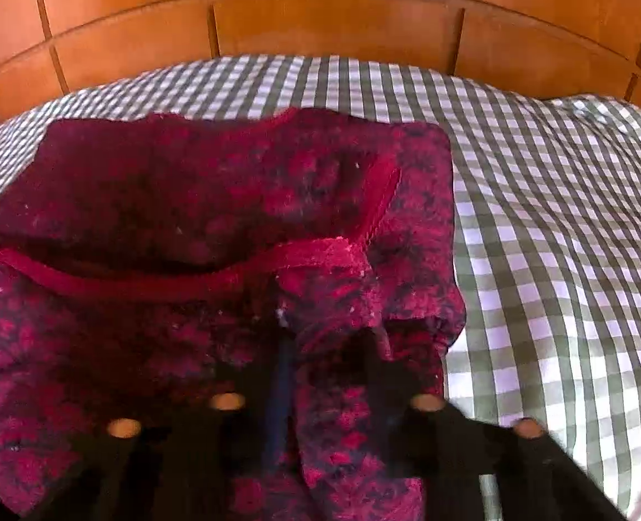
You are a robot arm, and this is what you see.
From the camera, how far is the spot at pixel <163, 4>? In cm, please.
The depth is 41.3 cm.
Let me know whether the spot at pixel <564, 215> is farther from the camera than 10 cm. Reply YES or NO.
YES
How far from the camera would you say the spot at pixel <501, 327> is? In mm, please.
193 mm or so.
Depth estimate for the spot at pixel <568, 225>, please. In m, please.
0.270 m from the camera.
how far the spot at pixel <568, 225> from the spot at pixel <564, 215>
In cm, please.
Around 1.7 cm.
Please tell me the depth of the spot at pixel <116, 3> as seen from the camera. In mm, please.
397 mm.
